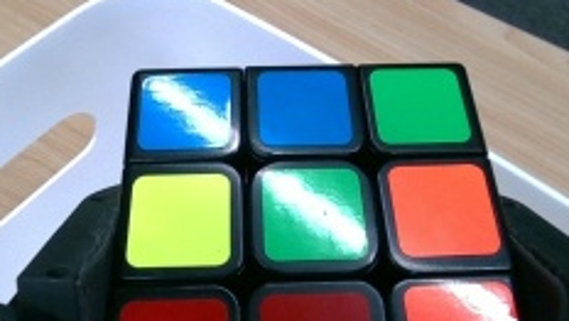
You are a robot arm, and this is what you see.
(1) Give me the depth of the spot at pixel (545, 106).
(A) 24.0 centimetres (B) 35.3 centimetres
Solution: (B) 35.3 centimetres
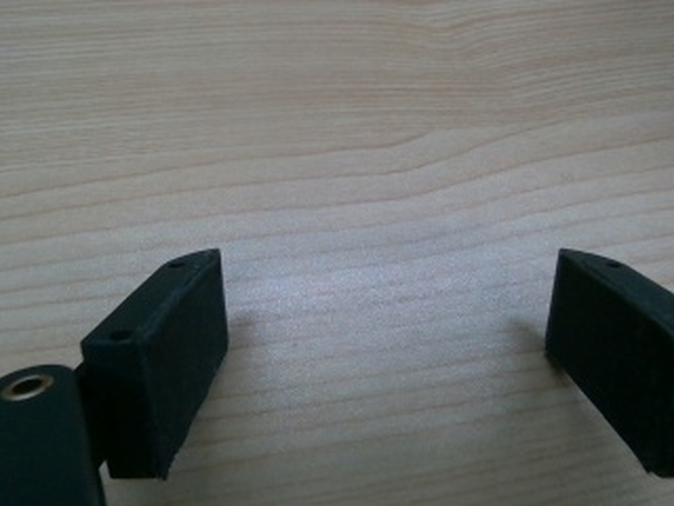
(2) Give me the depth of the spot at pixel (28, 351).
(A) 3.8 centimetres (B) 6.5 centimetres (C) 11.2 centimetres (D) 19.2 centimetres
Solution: (C) 11.2 centimetres
